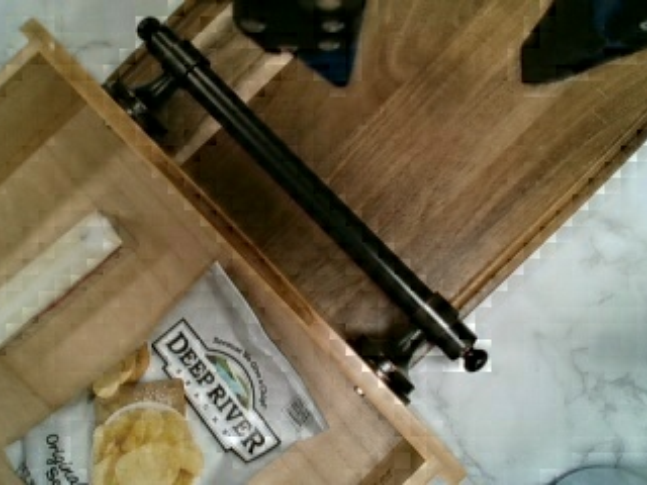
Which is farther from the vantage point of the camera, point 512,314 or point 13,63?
point 512,314

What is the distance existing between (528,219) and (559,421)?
143 millimetres

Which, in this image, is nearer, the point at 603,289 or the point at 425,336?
the point at 425,336

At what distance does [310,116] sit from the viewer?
463 millimetres

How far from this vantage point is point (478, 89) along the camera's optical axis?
1.499 feet

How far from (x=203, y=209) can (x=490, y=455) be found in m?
0.26

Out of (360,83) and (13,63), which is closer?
(13,63)

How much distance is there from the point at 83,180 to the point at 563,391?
14.64 inches

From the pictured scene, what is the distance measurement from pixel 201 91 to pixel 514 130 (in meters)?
0.22

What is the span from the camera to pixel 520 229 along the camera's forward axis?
44.6 centimetres

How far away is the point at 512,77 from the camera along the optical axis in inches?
17.96

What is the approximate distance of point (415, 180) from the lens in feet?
1.49

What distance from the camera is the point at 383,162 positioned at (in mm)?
456

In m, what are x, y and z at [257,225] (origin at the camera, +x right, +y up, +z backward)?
(-0.048, 0.013, -0.456)

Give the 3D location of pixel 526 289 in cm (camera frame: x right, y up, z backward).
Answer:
(14.6, -3.4, -45.1)

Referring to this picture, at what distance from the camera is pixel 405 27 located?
46.5 centimetres

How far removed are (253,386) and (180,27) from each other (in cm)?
27.7

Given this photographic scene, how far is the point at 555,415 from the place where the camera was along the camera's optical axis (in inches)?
17.35

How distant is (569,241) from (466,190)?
82 mm

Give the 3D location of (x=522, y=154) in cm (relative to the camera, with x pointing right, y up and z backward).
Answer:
(14.3, 6.3, -45.1)

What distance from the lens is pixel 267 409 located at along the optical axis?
397 millimetres
